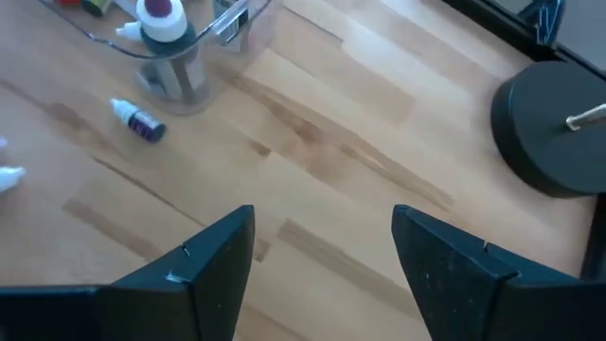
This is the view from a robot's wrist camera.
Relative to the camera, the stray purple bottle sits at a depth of 25.0 centimetres.
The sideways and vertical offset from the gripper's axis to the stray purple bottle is 14.3 centimetres to the left and 0.6 centimetres up.
